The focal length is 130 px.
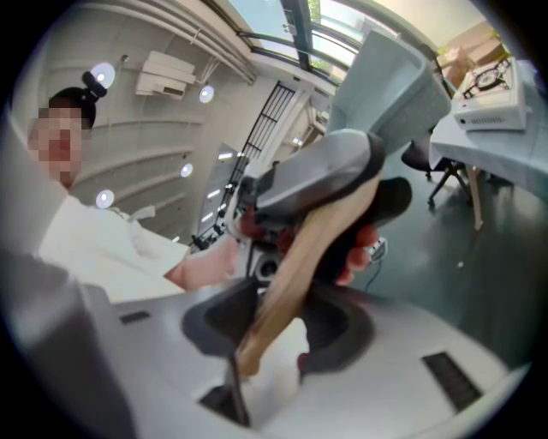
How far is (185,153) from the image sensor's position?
17.722 ft

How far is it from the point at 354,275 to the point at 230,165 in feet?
22.16

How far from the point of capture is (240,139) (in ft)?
17.03

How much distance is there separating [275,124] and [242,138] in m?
1.59

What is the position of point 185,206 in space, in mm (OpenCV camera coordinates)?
(-6139, -673, 7663)

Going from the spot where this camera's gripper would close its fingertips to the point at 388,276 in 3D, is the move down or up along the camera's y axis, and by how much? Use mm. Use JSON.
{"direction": "down", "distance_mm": 441}

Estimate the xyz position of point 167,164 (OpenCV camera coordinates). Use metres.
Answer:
(-5.131, -2.451, 4.776)

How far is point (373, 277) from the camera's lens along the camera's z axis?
92.5 centimetres

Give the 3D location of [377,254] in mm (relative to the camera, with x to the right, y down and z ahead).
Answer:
(988, 373, 1048)

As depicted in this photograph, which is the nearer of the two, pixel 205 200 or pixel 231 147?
pixel 231 147

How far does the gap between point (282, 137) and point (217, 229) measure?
6.47 metres

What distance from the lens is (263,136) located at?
4924 millimetres

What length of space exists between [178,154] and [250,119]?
385.0 centimetres

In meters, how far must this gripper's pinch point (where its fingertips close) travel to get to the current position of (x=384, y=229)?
1.57

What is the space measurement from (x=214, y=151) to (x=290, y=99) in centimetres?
425.7

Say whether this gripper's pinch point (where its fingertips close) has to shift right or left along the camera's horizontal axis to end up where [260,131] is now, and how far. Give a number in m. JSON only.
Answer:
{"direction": "left", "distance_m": 0.644}

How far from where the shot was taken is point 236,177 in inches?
251.77

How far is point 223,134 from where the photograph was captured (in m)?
5.24

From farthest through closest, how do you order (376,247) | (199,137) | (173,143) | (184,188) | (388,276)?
1. (184,188)
2. (199,137)
3. (173,143)
4. (376,247)
5. (388,276)

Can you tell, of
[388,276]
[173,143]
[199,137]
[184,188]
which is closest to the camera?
[388,276]

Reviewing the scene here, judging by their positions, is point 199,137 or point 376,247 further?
point 199,137

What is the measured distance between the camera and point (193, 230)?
852.6 cm

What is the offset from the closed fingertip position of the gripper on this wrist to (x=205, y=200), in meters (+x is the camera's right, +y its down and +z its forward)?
(-4.350, -1.030, 7.182)

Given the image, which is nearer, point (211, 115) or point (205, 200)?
point (211, 115)

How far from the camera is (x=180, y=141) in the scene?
15.560 ft

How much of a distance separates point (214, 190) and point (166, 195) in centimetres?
269.9

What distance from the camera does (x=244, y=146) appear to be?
5.28m
